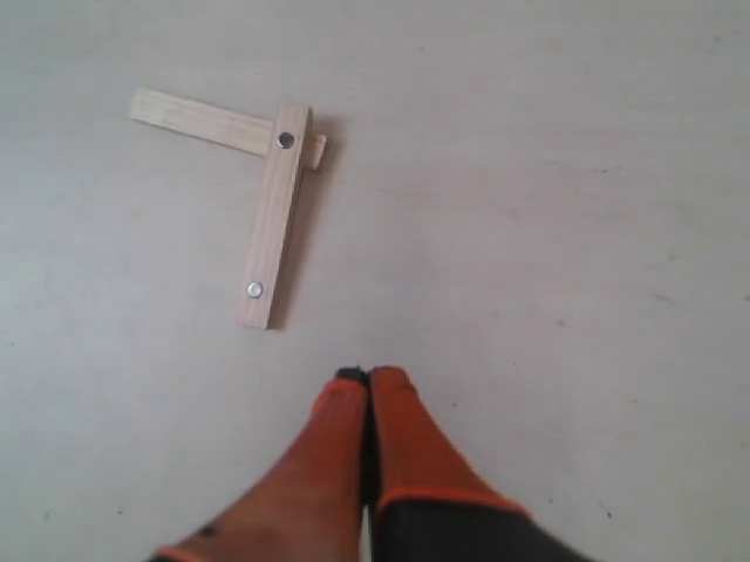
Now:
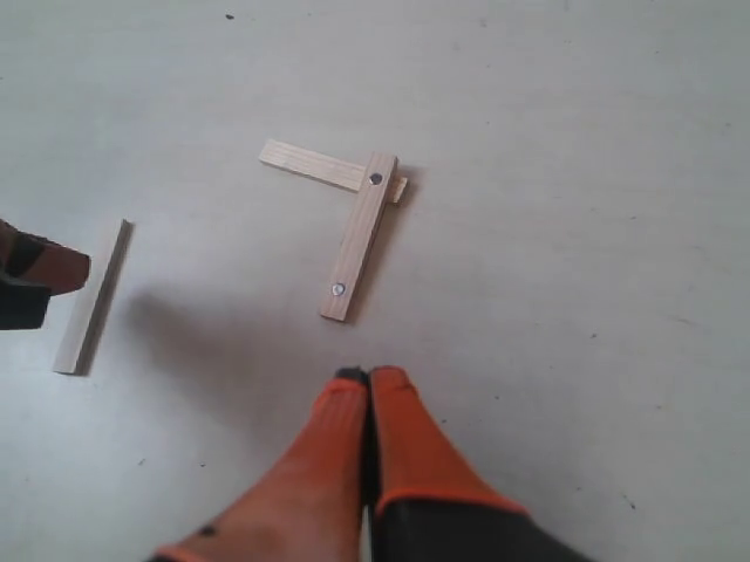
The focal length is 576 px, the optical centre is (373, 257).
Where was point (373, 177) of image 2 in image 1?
[282, 138]
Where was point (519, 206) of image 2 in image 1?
[466, 165]
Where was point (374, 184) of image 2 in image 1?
[285, 147]
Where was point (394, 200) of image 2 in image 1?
[313, 166]
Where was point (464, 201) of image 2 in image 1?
[399, 162]
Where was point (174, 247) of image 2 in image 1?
[37, 241]
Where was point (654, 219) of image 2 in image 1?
[625, 174]
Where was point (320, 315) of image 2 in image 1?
[238, 323]
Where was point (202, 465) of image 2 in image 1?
[120, 510]
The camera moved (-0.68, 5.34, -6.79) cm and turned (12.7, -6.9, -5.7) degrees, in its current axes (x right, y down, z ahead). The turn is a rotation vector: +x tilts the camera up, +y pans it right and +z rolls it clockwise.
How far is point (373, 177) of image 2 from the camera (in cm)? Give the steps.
Match in image 1: (282, 138)
Lens distortion: small
With the camera's turn undone = (282, 138) rotated by (-12.7, 6.9, 5.7) degrees = (359, 263)
Disparity in y = 263 - 177 = 86 px
Pixels from centre = 263 - 257 = 6 px
Depth = (focal length × move down - pixels from centre × move ahead) / disparity = (576 × 5.34 - 6 × (-6.79)) / 86 = (3075.84 - (-40.74)) / 86 = 3116.58 / 86 = 36.2 cm
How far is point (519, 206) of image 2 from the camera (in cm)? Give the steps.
Match in image 1: (466, 165)
Lens distortion: small
With the camera's turn undone = (466, 165) rotated by (-12.7, 6.9, 5.7) degrees = (540, 306)
Disparity in y = 306 - 206 = 100 px
Pixels from centre = 306 - 257 = 49 px
Depth = (focal length × move down - pixels from centre × move ahead) / disparity = (576 × 5.34 - 49 × (-6.79)) / 100 = (3075.84 - (-332.71)) / 100 = 3408.55 / 100 = 34.1 cm
